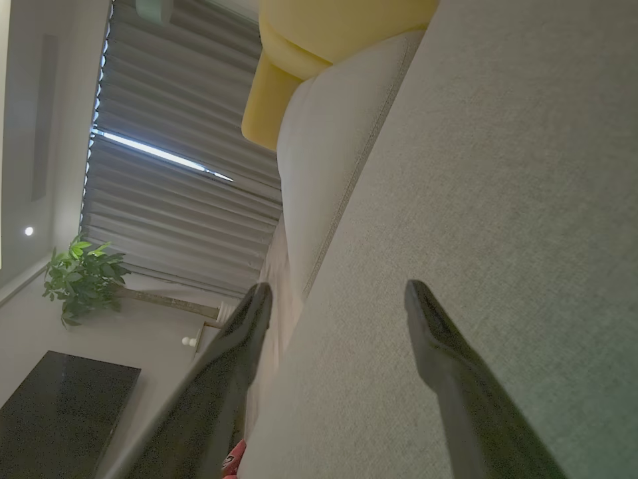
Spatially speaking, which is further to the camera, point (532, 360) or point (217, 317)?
point (217, 317)

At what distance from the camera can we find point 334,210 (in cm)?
62.0

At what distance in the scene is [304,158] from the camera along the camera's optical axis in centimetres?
98.7

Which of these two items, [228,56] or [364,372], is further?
[228,56]

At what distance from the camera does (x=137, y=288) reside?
3730 mm

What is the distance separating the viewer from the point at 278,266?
3.052 meters

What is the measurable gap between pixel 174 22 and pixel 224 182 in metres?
1.515

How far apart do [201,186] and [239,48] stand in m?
1.435

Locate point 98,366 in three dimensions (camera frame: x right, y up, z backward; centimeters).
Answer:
(-179.2, -103.5, -262.2)

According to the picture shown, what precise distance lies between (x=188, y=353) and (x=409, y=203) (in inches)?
134.07

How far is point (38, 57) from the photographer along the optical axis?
9.140ft

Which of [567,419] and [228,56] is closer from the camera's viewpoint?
[567,419]

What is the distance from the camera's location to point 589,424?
102 mm

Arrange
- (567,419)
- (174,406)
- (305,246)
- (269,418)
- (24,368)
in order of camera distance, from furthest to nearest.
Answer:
(24,368), (305,246), (269,418), (567,419), (174,406)

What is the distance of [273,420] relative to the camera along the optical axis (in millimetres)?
406

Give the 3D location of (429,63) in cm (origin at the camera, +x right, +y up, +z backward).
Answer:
(10.6, 16.7, -31.9)

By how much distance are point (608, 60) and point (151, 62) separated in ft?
12.853

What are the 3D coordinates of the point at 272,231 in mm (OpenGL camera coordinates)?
(-556, 95, -4010)

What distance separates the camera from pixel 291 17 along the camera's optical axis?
102.6cm

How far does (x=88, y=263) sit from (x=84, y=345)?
755 mm

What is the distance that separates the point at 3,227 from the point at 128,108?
156.9 centimetres

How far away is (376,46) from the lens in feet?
2.189

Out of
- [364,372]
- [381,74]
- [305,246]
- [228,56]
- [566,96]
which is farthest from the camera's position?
[228,56]
